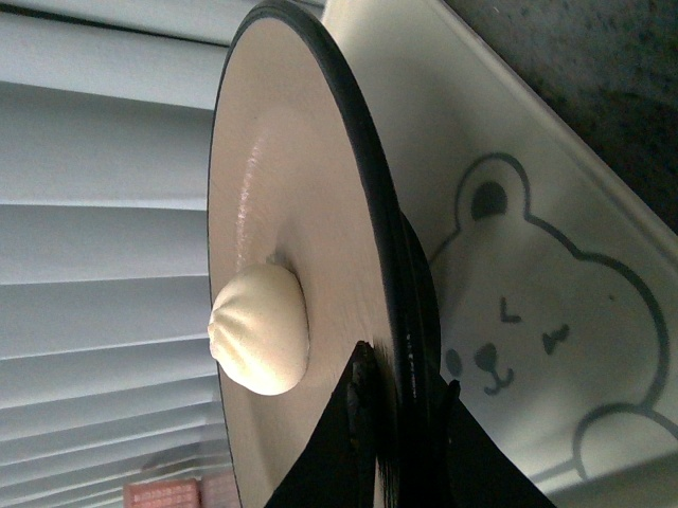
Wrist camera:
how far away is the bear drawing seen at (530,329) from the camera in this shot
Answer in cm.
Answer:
12.3 cm
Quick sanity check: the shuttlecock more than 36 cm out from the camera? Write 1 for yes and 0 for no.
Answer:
not found
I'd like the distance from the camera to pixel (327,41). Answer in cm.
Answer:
8.7 cm
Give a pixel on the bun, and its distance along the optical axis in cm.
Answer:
(260,331), 16.4 cm
